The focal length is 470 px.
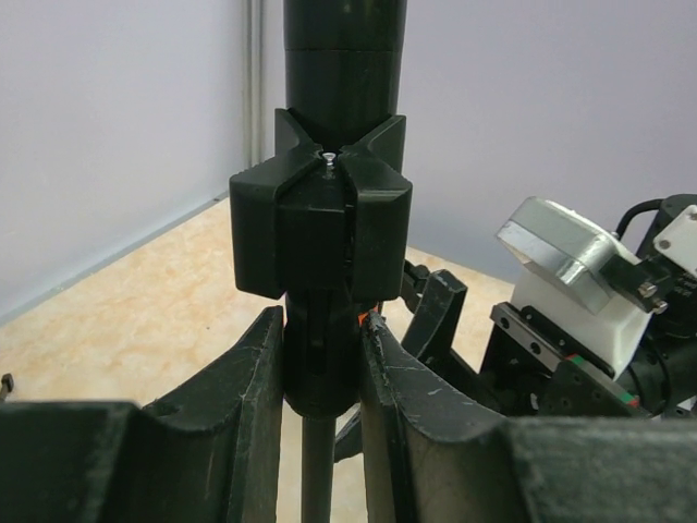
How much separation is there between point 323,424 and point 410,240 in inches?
29.37

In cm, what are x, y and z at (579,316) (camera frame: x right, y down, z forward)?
(9.7, 2.3, 20.3)

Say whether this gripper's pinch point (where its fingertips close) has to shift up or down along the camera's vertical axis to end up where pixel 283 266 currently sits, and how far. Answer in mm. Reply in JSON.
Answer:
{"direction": "up", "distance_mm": 18}

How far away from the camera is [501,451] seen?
39mm

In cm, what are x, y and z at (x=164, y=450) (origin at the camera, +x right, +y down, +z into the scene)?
(-1.7, 1.7, 4.2)

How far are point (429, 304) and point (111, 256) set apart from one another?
23.74 inches

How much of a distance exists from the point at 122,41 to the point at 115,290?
0.329m

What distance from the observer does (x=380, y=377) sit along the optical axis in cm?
9.3

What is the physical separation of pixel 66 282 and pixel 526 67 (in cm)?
70.3

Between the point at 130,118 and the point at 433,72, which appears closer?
the point at 130,118

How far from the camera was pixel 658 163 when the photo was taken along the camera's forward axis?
2.077 feet

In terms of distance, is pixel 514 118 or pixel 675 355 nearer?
pixel 675 355

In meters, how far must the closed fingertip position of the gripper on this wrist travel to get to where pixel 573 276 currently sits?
0.098

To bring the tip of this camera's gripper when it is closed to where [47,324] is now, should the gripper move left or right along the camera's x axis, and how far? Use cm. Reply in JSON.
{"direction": "left", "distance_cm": 36.3}

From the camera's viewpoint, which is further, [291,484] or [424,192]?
[424,192]

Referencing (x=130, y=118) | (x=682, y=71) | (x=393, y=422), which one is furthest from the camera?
(x=130, y=118)

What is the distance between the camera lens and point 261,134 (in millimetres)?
907

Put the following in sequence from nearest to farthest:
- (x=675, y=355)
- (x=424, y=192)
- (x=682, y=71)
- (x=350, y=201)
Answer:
(x=350, y=201) → (x=675, y=355) → (x=682, y=71) → (x=424, y=192)

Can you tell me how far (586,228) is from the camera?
0.181 metres

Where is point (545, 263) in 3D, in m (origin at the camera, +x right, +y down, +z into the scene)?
(0.076, 0.001, 0.186)

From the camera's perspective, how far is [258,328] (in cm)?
12.2

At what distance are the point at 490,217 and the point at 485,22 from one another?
0.288 metres

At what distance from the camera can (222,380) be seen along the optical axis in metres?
0.087

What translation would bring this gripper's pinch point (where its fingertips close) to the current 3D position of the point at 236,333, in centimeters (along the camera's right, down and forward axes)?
(-13.2, 7.2, 43.5)

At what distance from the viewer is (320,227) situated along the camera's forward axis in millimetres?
96

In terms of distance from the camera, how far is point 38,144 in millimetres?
544

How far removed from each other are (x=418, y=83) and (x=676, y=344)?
1.878ft
